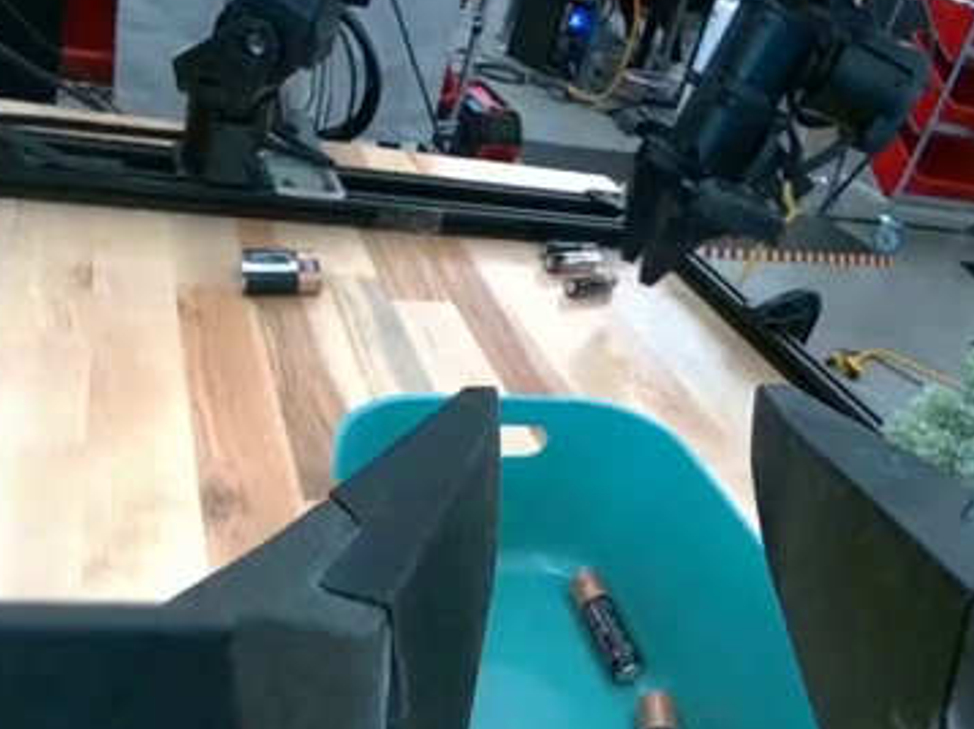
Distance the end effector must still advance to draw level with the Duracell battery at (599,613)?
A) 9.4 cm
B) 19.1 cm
B) 19.1 cm
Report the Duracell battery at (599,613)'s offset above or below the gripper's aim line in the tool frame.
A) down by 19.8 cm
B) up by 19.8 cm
A) down by 19.8 cm
